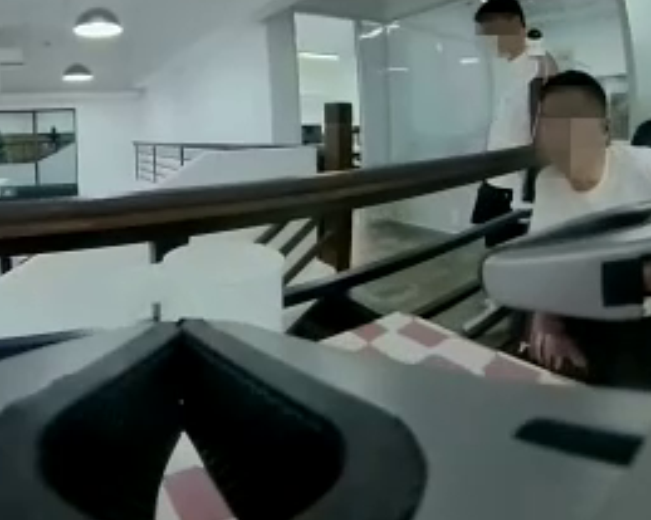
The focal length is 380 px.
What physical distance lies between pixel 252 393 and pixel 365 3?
13.146 feet

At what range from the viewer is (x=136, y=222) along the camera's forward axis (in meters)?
0.516

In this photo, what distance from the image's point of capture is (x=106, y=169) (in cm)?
525.0

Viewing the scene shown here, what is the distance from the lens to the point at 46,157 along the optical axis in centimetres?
460.2

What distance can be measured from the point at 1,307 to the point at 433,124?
433.1 cm

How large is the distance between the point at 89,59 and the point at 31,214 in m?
5.792

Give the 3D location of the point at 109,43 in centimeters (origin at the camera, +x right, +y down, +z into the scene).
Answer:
(-311.8, -318.8, 439.9)

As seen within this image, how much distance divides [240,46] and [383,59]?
1832 millimetres

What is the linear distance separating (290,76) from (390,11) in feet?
4.677

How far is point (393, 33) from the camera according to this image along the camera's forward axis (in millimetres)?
4175

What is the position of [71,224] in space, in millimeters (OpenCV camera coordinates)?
(-344, -30, 452)

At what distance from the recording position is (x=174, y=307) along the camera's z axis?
0.372 meters

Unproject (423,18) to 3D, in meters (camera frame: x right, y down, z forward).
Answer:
(1.271, -2.518, 3.845)

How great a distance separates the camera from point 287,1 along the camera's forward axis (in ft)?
8.201

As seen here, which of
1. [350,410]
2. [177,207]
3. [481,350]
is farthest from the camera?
[481,350]

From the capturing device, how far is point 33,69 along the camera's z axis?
3939 millimetres

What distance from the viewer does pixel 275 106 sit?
3291 mm

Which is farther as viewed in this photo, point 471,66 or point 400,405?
point 471,66

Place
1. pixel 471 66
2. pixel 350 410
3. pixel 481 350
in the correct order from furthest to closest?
pixel 471 66, pixel 481 350, pixel 350 410

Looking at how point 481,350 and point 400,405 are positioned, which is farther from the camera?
point 481,350

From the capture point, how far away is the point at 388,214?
4.963 m

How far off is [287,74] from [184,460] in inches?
134.63
